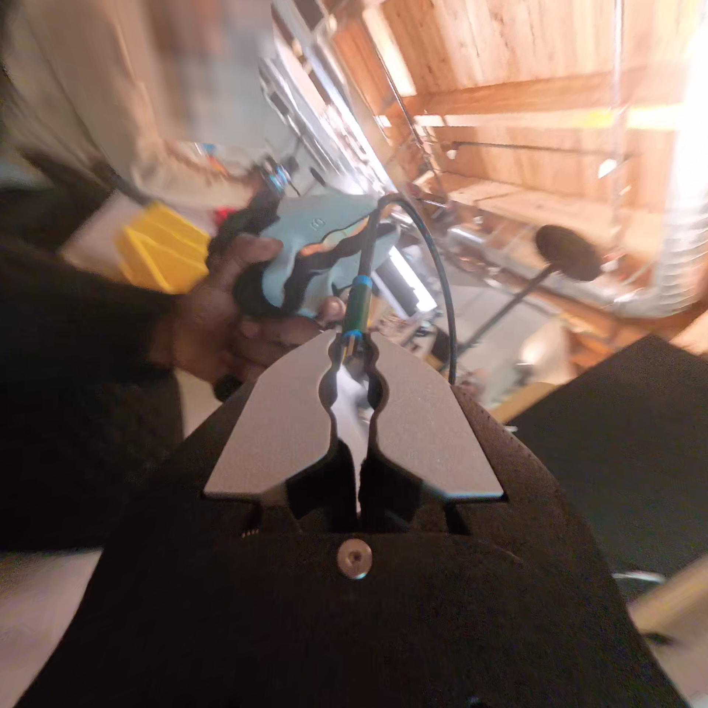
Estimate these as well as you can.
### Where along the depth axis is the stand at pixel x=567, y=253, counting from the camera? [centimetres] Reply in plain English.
I'd estimate 159.6 centimeters.

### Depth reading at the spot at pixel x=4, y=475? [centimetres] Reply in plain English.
15.1 centimeters from the camera.

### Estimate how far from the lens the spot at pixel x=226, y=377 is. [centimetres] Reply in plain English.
Estimated at 19.5 centimeters.

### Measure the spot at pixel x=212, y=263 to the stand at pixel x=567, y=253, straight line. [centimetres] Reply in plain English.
Roughly 193.2 centimeters.

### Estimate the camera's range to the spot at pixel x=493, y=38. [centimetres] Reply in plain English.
It's about 273.4 centimeters away.

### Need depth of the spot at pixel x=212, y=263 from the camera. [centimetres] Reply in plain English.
19.3 centimeters from the camera.

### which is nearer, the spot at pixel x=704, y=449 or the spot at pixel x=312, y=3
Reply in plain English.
Pretty sure it's the spot at pixel x=704, y=449.

